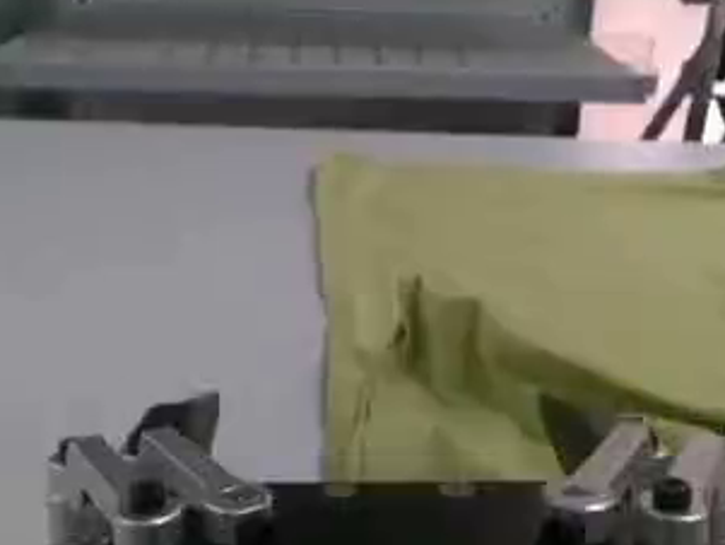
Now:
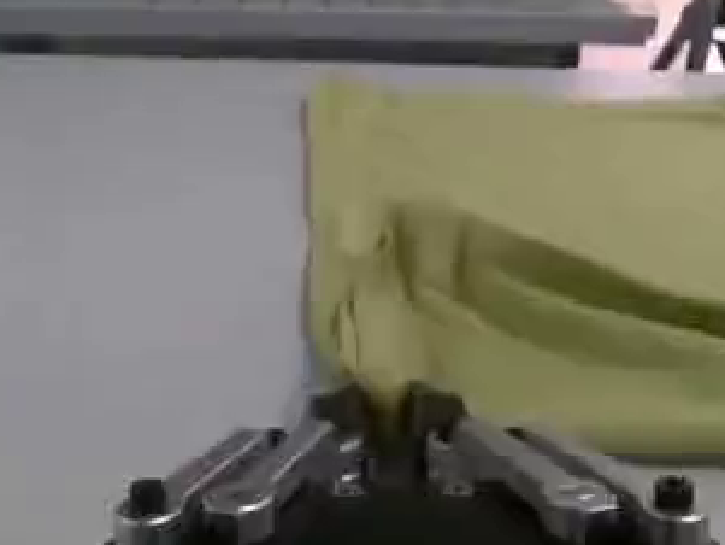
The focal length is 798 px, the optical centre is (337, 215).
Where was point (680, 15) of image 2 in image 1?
[679, 70]
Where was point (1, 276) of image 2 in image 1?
[31, 353]
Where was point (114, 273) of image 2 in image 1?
[137, 352]
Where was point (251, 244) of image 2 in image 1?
[267, 322]
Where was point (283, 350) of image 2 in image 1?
[298, 433]
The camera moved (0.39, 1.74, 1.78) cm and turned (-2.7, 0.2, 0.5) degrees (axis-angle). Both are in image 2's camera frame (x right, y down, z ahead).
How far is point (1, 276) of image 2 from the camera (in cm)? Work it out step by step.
Match in image 1: (31, 353)
Lens distortion: small
With the camera's turn undone = (31, 353) rotated by (2.7, -0.2, -0.5) degrees = (31, 317)
Parallax in y = 317 - 276 = 41 px
Pixels from centre = 317 - 215 = 102 px
Depth = (focal length × move down - pixels from centre × move ahead) / parallax = (798 × 1.74 - 102 × 1.78) / 41 = (1388.52 - 181.56) / 41 = 1206.96 / 41 = 29.4 cm
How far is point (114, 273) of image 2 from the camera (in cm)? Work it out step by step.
Match in image 1: (137, 352)
Lens distortion: small
With the camera's turn undone = (137, 352) rotated by (2.7, -0.2, -0.5) degrees = (136, 315)
Parallax in y = 315 - 273 = 42 px
Pixels from centre = 315 - 215 = 100 px
Depth = (focal length × move down - pixels from centre × move ahead) / parallax = (798 × 1.74 - 100 × 1.78) / 42 = (1388.52 - 178) / 42 = 1210.52 / 42 = 28.8 cm
